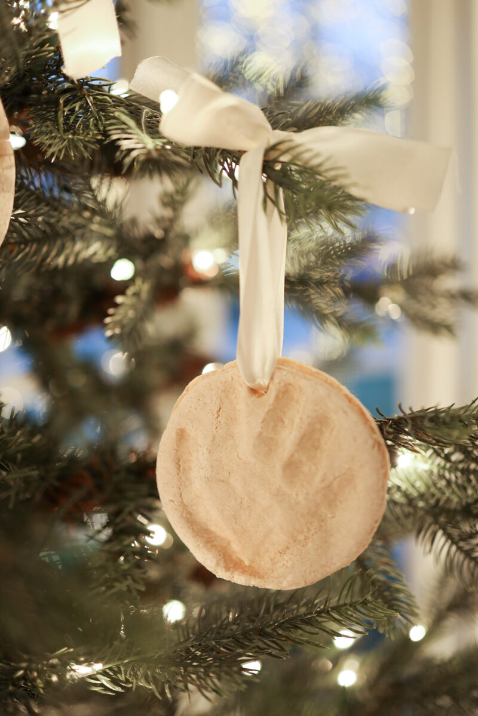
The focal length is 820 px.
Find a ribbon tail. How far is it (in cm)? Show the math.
Location: (259, 275)
Endpoints: (259, 146), (261, 389)
Size in pixels = √((261 - 259)² + (389 - 146)²) = 243 px
Actual size ≈ 8.9 cm
Depth = focal length · actual size / size in pixels = 820 · 8.9 / 243 = 30.0 cm
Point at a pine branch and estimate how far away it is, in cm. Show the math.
Location: (239, 639)
Endpoints: (93, 684), (373, 596)
Size in pixels = √((373 - 93)² + (684 - 596)²) = 294 px
Actual size ≈ 12.1 cm
Depth = focal length · actual size / size in pixels = 820 · 12.1 / 294 = 33.7 cm
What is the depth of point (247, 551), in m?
0.321
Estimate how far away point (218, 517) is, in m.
0.325
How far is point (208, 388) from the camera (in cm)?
32.1
